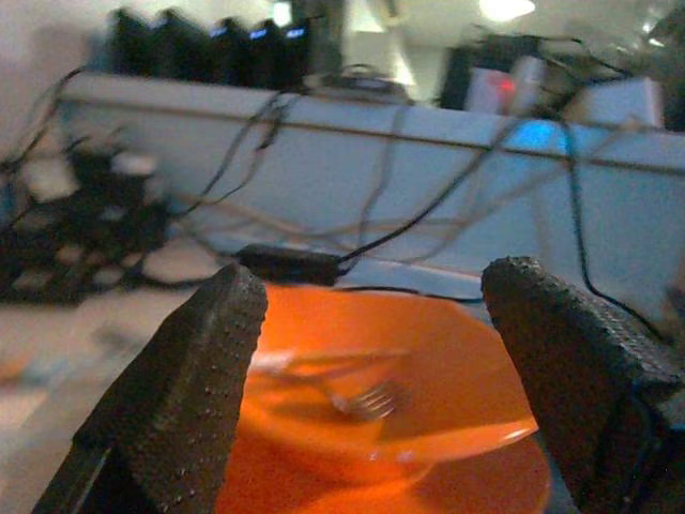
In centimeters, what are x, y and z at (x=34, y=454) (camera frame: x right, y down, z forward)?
(-15.4, 9.7, 21.5)

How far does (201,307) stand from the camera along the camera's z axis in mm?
80

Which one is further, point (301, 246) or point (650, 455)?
point (301, 246)

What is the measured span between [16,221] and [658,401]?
1.518 feet

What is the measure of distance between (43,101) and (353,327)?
0.613 m

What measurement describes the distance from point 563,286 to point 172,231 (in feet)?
2.004

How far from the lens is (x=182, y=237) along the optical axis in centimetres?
61.9

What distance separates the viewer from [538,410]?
3.15 inches

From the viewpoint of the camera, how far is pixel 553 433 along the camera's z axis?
2.96 inches

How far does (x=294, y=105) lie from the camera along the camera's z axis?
0.552m

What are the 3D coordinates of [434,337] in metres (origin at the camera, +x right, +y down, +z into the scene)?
(0.062, 0.056, 0.305)

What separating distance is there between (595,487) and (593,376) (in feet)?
0.054

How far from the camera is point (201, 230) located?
63.3cm

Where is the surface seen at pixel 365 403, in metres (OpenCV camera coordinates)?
(0.012, 0.089, 0.266)

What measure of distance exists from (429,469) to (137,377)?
199 millimetres

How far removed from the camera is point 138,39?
2.207 feet

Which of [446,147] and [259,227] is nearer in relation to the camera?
[446,147]

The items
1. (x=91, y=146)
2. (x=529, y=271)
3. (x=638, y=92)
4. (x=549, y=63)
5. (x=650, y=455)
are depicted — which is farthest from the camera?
(x=91, y=146)

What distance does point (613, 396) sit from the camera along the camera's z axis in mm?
62

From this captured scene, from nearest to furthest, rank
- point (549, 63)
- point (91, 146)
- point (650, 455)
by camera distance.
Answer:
point (650, 455)
point (549, 63)
point (91, 146)

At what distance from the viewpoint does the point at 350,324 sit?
1.038 ft

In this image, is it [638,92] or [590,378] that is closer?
[590,378]

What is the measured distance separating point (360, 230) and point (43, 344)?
1.197 ft
